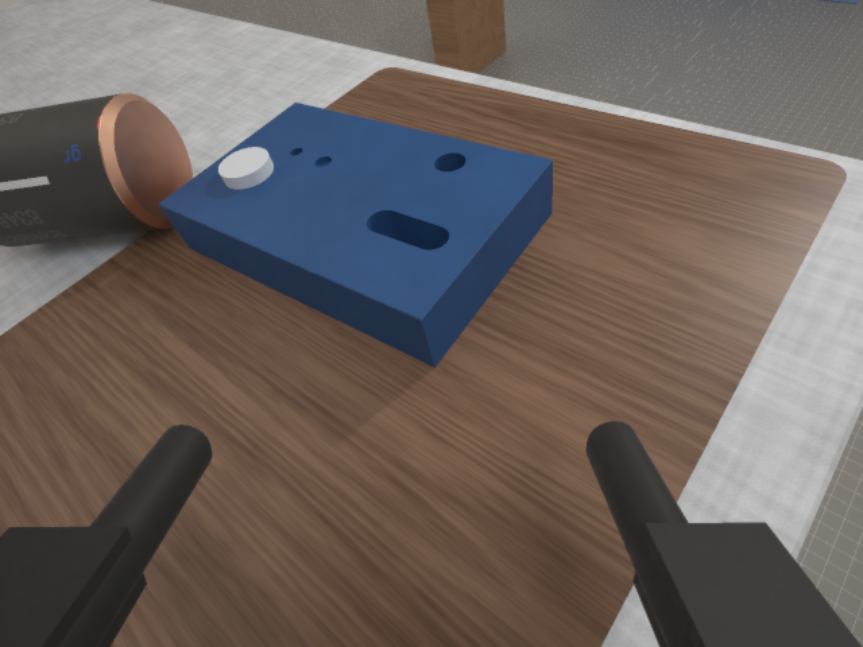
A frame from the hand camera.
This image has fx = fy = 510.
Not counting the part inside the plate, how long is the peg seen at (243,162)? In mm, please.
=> 7
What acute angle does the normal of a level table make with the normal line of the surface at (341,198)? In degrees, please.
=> 0
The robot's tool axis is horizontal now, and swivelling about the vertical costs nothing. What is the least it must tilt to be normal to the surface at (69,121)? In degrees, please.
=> 72
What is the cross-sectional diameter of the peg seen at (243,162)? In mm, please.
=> 28
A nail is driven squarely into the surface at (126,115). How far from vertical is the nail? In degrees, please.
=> 89
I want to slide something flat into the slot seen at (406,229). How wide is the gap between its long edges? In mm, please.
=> 15
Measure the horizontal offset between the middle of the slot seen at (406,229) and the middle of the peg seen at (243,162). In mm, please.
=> 109
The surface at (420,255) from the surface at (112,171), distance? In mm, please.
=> 172
